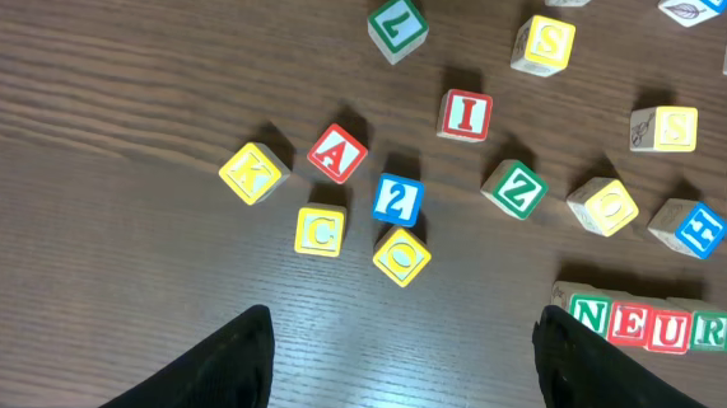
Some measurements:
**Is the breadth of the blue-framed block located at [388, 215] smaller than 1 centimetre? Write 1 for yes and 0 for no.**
0

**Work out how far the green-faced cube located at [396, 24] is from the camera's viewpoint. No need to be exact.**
Around 27 centimetres.

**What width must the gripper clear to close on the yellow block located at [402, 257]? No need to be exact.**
Around 3 centimetres.

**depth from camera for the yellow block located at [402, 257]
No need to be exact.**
Around 28 centimetres.

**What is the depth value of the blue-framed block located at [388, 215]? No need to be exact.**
Around 27 centimetres.

